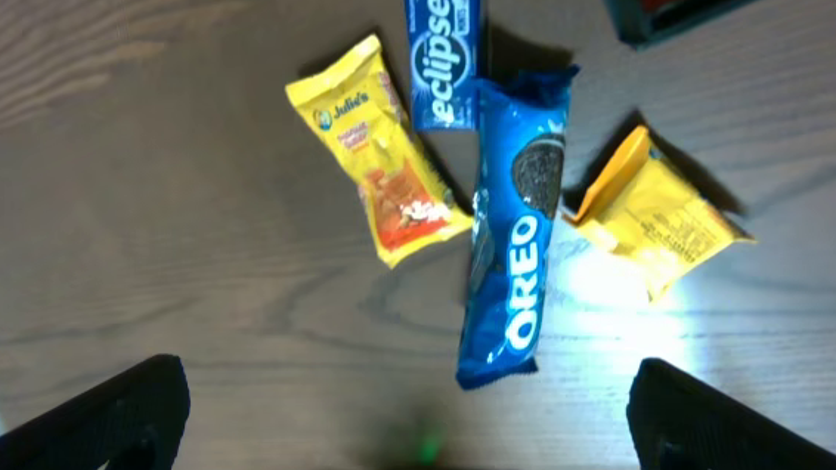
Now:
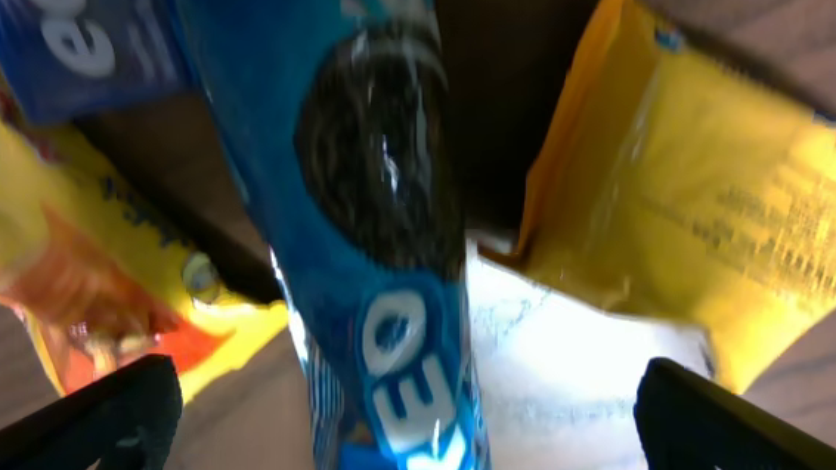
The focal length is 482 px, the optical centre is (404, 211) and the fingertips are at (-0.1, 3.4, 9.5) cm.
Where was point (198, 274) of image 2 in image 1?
[448, 196]
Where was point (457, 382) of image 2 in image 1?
[541, 257]
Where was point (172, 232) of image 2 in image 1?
[441, 177]
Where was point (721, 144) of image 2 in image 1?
[660, 196]
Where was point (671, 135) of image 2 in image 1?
[643, 188]
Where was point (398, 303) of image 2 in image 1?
[529, 220]
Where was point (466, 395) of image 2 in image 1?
[542, 264]
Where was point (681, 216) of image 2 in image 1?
[638, 218]
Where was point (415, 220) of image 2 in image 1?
[542, 195]
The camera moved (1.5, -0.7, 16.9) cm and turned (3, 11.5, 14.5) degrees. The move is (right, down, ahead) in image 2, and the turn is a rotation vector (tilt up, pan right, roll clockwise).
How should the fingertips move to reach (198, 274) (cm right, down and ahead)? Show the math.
Match in image 1: (448, 196)
Lens distortion: small
With the camera's turn undone = (448, 196) rotated by (-3, -11.5, -14.5) degrees = (350, 223)
Shift in x = 350 - 198 = 152 px
Pixels from centre = 350 - 404 = -54 px
Depth = (focal length * move right - pixels from centre * move ahead) / shift = (482 * 1.5 - (-54) * 16.9) / 152 = (723 - (-912.6)) / 152 = 1635.6 / 152 = 10.8 cm
Right of the camera = (x - centre x) * depth / focal length = (198 - 404) * 10.8 / 482 = -4.6 cm
Down from the camera = (y - centre y) * depth / focal length = (274 - 211) * 10.8 / 482 = 1.4 cm
From the fingertips = (right, down, depth) - fingertips = (-4.6, 1.4, 10.8) - (-0.1, 3.4, 9.5) = (-4.5, -2.0, 1.3) cm
Would closing now pinch that exact spot? no
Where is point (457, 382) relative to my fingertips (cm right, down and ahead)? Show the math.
Match in image 1: (541, 257)
Lens distortion: small
With the camera's turn undone = (541, 257) rotated by (-3, -11.5, -14.5) degrees = (452, 257)
Shift in y = 257 - 382 = -125 px
Pixels from centre = 257 - 211 = 46 px
Depth = (focal length * move down - pixels from centre * move ahead) / shift = (482 * (-0.7) - 46 * 16.9) / (-125) = (-337.4 - 777.4) / (-125) = -1114.8 / (-125) = 8.9 cm
Right of the camera = (x - centre x) * depth / focal length = (457 - 404) * 8.9 / 482 = 1.0 cm
Down from the camera = (y - centre y) * depth / focal length = (382 - 211) * 8.9 / 482 = 3.2 cm
From the fingertips = (right, down, depth) - fingertips = (1.0, 3.2, 8.9) - (-0.1, 3.4, 9.5) = (1.1, -0.2, -0.6) cm
Would closing now pinch that exact spot? yes
